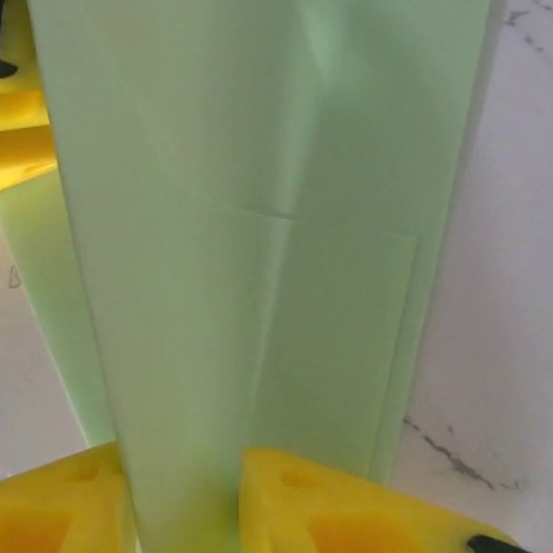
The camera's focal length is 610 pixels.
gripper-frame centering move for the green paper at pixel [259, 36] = right: 1.1 centimeters, up: 6.0 centimeters
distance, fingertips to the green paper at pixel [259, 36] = 7.3 centimeters
